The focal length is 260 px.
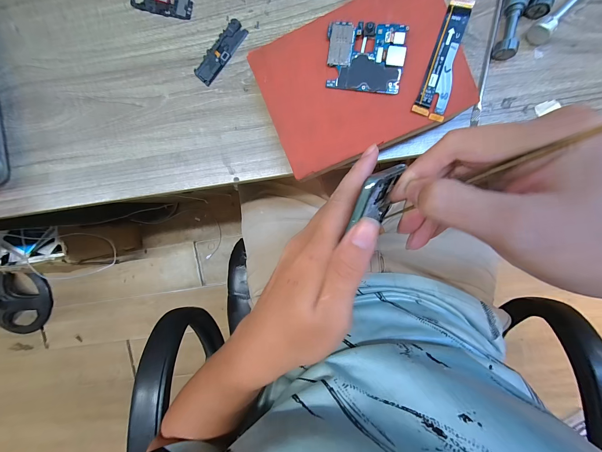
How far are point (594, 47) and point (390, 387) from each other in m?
0.359

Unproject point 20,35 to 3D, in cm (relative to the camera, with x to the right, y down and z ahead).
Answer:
(-29.7, -20.2, 27.2)

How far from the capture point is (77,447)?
1.209m

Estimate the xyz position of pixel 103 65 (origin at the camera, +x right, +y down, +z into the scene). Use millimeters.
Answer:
(-208, -169, 270)

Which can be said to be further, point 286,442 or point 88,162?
point 88,162

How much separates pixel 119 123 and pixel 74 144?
0.057 metres

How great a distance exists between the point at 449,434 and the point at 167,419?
0.291 meters

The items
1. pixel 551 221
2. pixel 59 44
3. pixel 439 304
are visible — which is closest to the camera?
pixel 551 221

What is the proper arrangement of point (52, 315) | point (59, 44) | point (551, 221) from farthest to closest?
point (52, 315) → point (59, 44) → point (551, 221)

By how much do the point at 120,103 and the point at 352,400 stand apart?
38.1 cm

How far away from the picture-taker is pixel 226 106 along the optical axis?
0.261m

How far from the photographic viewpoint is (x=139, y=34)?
26.3cm

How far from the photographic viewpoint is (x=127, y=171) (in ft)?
0.908

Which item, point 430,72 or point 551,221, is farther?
point 430,72

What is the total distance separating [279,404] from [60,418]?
1.545 meters

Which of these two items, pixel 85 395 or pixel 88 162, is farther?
pixel 85 395

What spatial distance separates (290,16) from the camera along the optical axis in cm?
25.0

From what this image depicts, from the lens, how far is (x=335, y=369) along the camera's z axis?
0.275 m

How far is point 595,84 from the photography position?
23.1 cm

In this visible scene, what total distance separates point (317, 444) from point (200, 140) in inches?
11.69

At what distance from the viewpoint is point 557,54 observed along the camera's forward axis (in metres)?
0.231

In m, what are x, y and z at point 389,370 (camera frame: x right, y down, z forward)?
(0.090, 0.145, 0.259)

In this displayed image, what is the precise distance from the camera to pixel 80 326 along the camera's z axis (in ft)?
3.840
